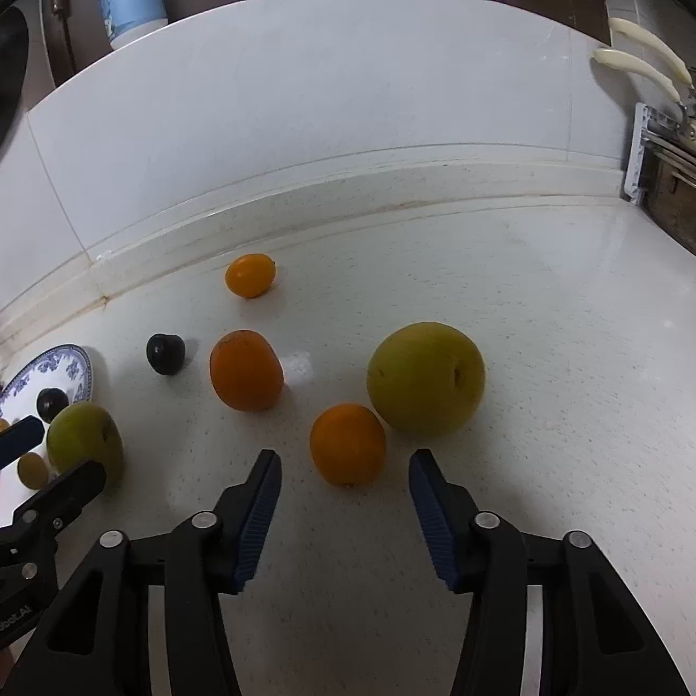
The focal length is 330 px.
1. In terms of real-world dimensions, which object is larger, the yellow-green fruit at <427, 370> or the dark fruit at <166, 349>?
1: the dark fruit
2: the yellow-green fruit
2
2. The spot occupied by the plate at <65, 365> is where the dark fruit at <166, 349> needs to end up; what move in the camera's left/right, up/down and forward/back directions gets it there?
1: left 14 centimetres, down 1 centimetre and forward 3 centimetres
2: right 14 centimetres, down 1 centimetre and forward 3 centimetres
1
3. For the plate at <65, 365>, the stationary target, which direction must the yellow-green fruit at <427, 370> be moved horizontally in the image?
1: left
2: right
1
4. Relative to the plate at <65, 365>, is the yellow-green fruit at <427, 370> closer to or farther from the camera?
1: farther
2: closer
2
